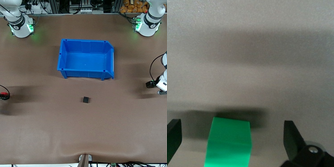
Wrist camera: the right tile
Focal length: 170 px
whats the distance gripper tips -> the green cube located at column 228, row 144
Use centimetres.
Around 3.7 cm
